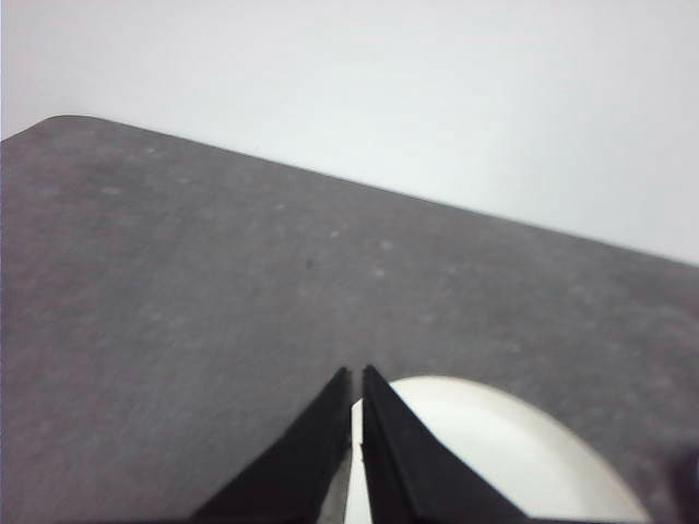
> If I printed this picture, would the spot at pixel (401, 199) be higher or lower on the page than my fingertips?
higher
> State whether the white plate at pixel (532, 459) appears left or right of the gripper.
right
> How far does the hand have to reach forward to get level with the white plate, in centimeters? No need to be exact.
17 cm
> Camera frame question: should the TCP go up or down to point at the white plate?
down
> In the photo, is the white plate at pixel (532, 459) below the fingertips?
yes
